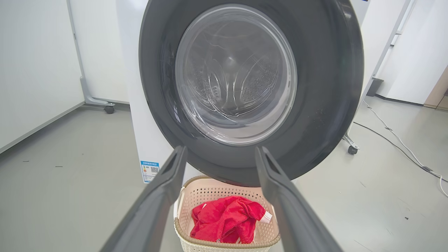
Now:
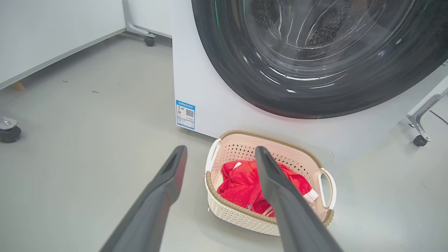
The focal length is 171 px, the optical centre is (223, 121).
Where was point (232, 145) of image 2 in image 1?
[196, 190]
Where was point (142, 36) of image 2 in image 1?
[102, 106]
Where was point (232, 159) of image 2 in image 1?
[199, 202]
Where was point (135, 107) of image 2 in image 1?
[100, 174]
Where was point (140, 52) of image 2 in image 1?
[101, 121]
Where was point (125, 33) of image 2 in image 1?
[85, 105]
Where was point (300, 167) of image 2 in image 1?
[256, 195]
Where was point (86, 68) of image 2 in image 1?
[46, 146]
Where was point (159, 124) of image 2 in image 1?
[126, 186]
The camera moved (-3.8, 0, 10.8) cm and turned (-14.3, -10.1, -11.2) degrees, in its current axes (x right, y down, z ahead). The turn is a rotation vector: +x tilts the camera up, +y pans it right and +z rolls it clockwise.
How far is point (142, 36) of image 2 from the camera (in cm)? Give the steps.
Same point in image 1: (102, 106)
Lens distortion: small
With the camera's turn undone = (102, 106) rotated by (14.3, 10.1, 11.2) degrees = (145, 45)
Disparity in y = 45 - 36 = 9 px, too small to triangulate
Estimated depth ≈ 95.1 cm
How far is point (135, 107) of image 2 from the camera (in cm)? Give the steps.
Same point in image 1: (100, 174)
Lens distortion: small
With the camera's turn undone = (100, 174) rotated by (14.3, 10.1, 11.2) degrees = (141, 108)
Disparity in x = 141 - 135 = 6 px, too small to triangulate
Estimated depth ≈ 60.3 cm
